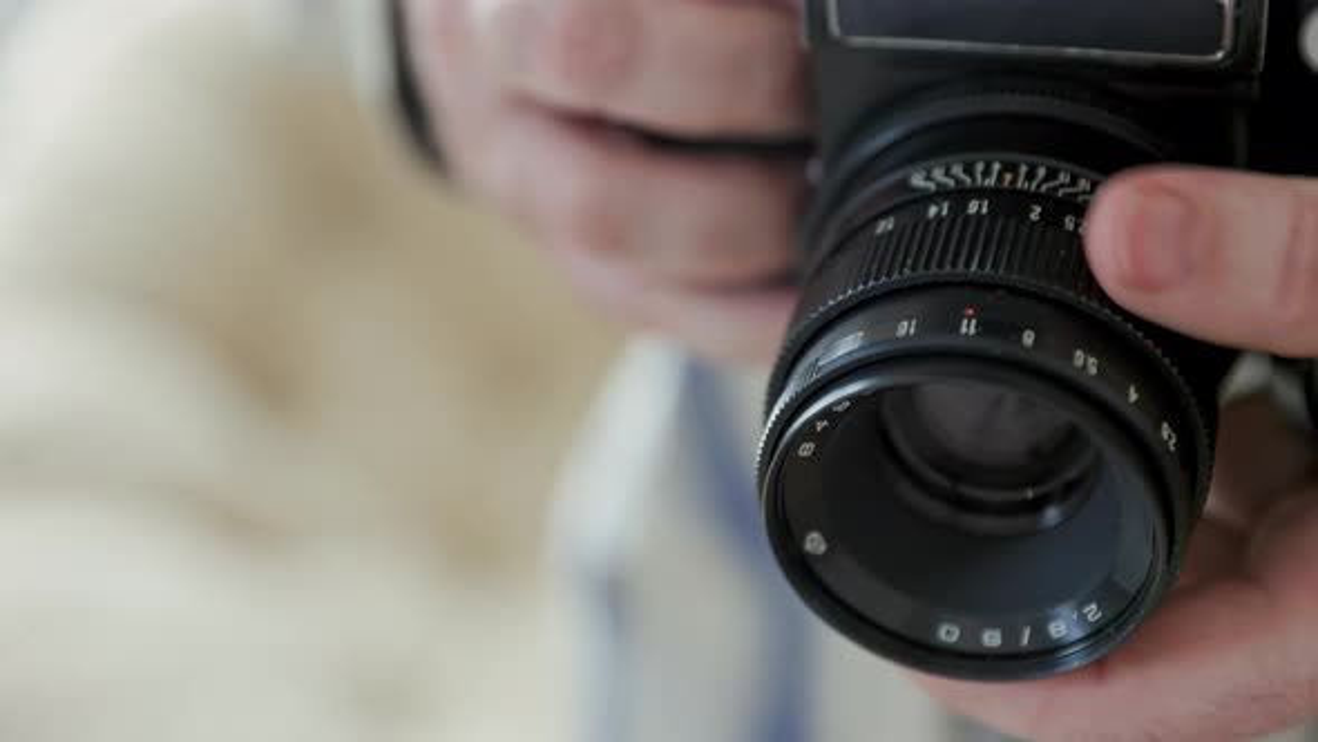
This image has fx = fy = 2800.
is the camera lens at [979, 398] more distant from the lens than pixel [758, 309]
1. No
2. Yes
1
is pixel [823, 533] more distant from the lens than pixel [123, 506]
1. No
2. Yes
1
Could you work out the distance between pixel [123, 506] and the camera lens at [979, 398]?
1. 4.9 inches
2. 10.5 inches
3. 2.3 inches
2
